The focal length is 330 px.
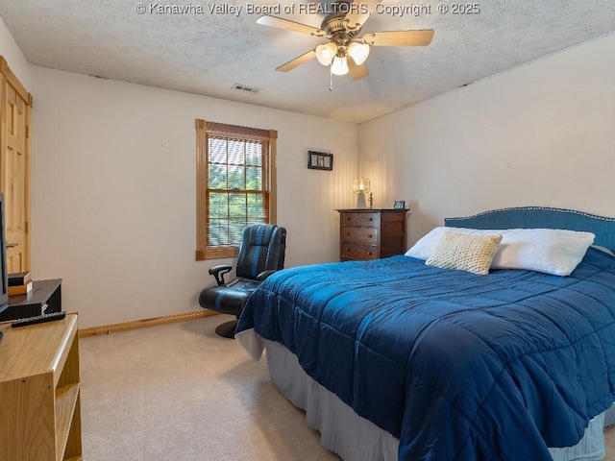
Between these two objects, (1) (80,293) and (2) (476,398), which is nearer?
(2) (476,398)

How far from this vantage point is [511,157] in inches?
120

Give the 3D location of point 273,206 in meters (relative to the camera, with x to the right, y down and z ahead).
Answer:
(-0.43, -0.30, 4.18)

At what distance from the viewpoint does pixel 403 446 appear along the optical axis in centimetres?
107

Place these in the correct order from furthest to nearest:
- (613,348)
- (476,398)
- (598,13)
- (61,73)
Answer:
(61,73), (598,13), (613,348), (476,398)

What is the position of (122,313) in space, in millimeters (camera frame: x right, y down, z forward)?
(-1885, 847, 3375)

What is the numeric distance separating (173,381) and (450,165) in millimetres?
3316

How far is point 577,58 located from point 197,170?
362 cm

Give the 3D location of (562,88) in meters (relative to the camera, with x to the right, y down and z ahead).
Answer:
(2.09, -1.16, 2.71)

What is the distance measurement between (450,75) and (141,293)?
378cm

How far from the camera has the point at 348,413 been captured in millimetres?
1547

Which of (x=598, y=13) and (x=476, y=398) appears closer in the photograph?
(x=476, y=398)

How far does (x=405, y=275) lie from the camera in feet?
7.19

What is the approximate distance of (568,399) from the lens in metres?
1.14

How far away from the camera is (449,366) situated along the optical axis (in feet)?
3.39

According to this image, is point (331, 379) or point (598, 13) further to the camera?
point (598, 13)

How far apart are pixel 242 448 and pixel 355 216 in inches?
115

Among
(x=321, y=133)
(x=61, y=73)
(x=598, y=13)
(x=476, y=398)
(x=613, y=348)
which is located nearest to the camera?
(x=476, y=398)

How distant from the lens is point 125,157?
3365mm

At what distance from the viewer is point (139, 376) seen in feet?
8.01

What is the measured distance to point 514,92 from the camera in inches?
119

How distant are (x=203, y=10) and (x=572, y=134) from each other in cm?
293

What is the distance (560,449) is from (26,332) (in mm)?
2157
